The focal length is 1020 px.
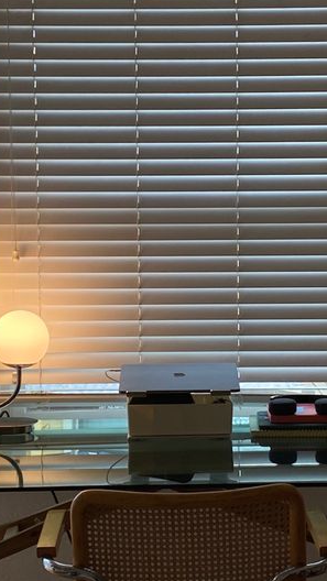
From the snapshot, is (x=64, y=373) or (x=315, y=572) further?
(x=64, y=373)

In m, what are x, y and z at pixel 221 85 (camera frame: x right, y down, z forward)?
(0.16, -0.55, 2.72)

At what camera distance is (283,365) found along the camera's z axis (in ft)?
9.12

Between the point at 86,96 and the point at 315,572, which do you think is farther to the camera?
the point at 86,96

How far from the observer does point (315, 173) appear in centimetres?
274

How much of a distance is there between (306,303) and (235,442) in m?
0.53

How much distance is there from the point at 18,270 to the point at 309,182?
2.71 feet

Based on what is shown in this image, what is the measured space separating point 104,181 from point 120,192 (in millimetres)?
54

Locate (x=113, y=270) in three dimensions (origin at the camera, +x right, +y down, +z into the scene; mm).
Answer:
(-135, -56, 2773)

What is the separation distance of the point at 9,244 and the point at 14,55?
509mm

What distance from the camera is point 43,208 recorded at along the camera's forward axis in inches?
109

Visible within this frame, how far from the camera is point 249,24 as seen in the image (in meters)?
2.71

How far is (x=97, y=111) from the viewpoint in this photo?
2.75m

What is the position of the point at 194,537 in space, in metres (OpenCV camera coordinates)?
(0.06, 0.46, 1.89)

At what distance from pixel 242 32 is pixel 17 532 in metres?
1.45

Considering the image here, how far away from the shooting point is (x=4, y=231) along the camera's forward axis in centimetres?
276

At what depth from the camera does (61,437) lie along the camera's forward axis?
2.48 meters

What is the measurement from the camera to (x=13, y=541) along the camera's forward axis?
7.69 feet

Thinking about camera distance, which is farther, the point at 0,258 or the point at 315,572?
the point at 0,258

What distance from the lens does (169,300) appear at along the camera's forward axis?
2.78 m

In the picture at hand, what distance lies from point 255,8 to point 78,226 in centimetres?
75
